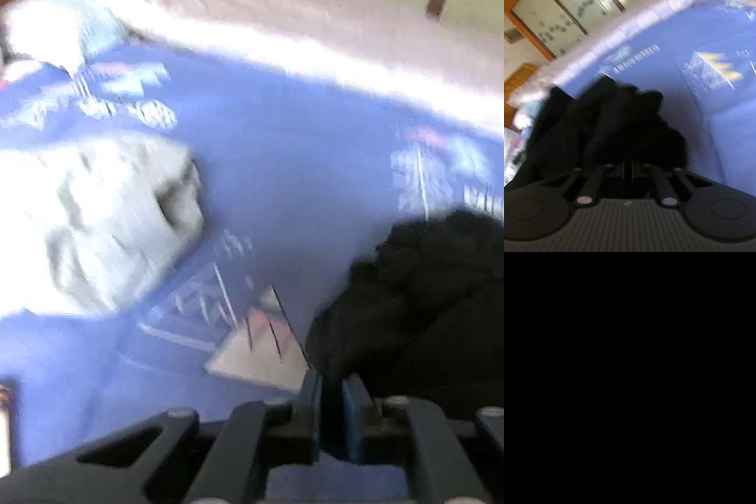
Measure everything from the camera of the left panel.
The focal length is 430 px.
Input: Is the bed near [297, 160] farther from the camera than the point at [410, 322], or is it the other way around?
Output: My answer is the bed near [297, 160].
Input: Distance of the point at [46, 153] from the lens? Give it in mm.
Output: It's about 364 mm away.
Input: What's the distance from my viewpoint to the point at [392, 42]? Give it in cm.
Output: 86.8 cm from the camera.
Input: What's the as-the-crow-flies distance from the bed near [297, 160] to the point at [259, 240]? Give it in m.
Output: About 0.170 m.
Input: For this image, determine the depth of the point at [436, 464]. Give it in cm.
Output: The point at [436, 464] sits about 6.5 cm away.
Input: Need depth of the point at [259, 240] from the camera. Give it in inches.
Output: Approximately 16.2 in.
